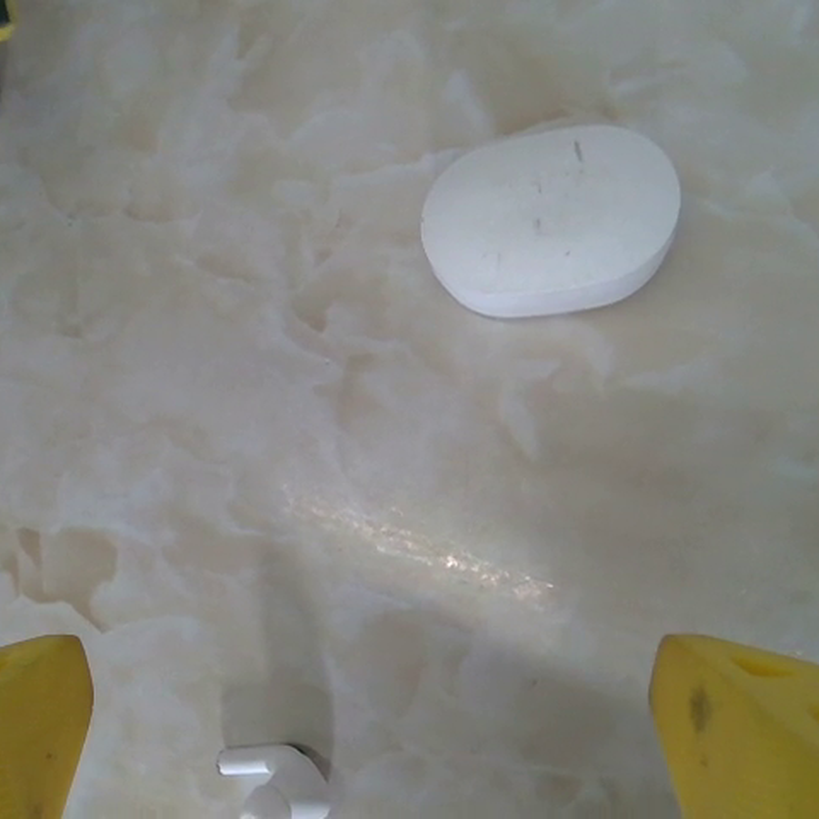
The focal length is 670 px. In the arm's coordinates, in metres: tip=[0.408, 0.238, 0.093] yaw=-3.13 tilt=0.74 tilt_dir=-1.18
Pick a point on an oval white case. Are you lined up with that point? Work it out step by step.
Oval white case: at (553, 220)
Going straight down, the gripper lands at: (472, 626)
Offset right in the picture ≈ 0.027 m
Offset up in the picture ≈ 0.092 m
Picture right, in the arm's axes = (cos(yaw), sin(yaw)) = (cos(-3.13), sin(-3.13)) = (-1.000, -0.012)
Picture up, in the arm's axes = (-sin(yaw), cos(yaw)) = (0.012, -1.000)
Move = offset right * picture right + offset up * picture up = 0.027 * (-1.000, -0.012) + 0.092 * (0.012, -1.000) = (-0.026, -0.092) m
Target = tip + move = (0.408, 0.238) + (-0.026, -0.092) = (0.382, 0.146) m
Distance to move = sqrt((-0.026)^2 + (-0.092)^2) = 0.096 m
Lined up (within 0.02 m)? 0.096 >= 0.02, so no
